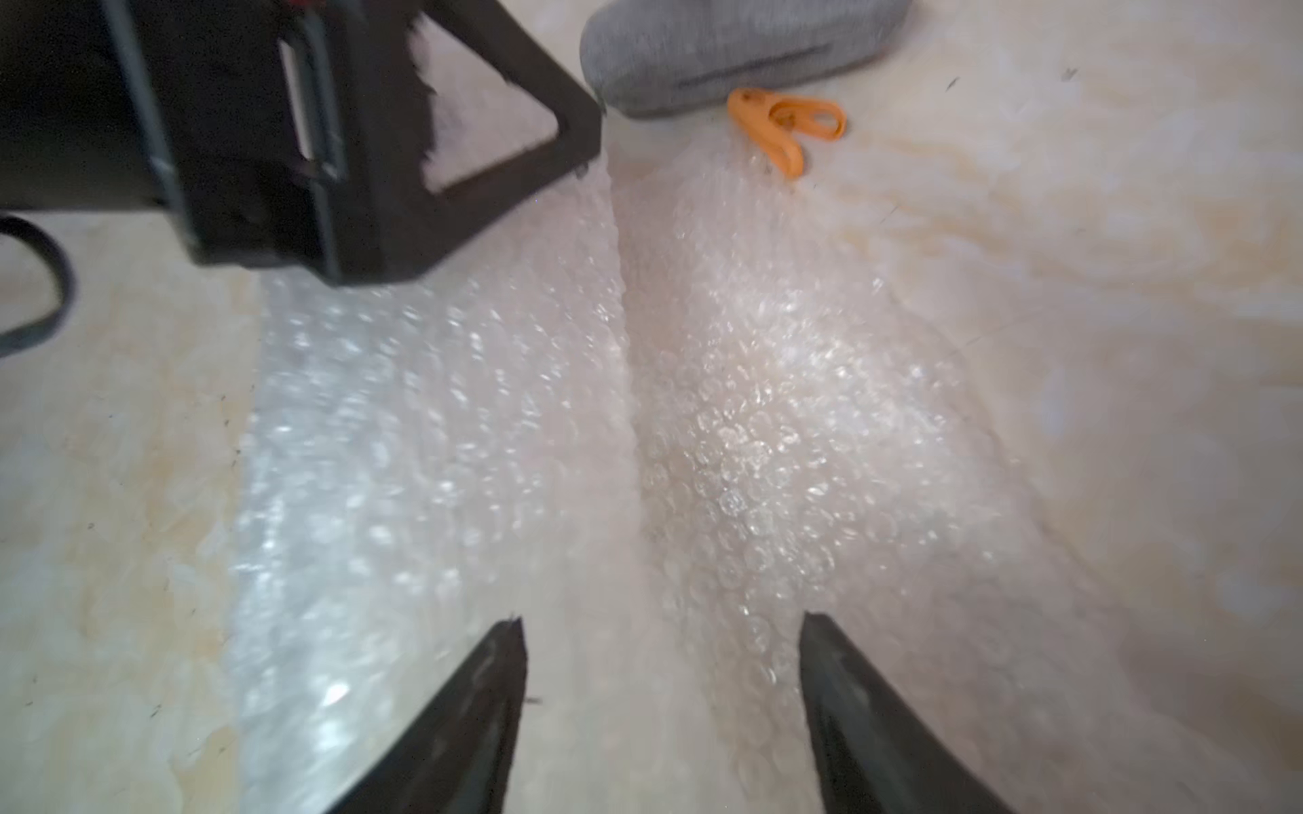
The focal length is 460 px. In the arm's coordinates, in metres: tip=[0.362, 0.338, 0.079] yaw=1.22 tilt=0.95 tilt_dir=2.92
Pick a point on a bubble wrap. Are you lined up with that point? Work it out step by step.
Bubble wrap: pixel (645, 436)
Going straight down, the gripper lands at: (689, 657)
Gap right in the picture: about -0.016 m
Gap up in the picture: about 0.073 m
Picture right, in the arm's axes = (cos(yaw), sin(yaw)) = (cos(1.22), sin(1.22)) = (0.344, 0.939)
Picture up, in the arm's axes = (-sin(yaw), cos(yaw)) = (-0.939, 0.344)
Move = gap right * picture right + gap up * picture up = -0.016 * (0.344, 0.939) + 0.073 * (-0.939, 0.344) = (-0.074, 0.010) m
Goal = tip + move = (0.362, 0.338) + (-0.074, 0.010) = (0.288, 0.348) m
Length of the move = sqrt((-0.074)^2 + 0.010^2) = 0.075 m
Lined up (within 0.02 m)? 0.075 >= 0.02, so no
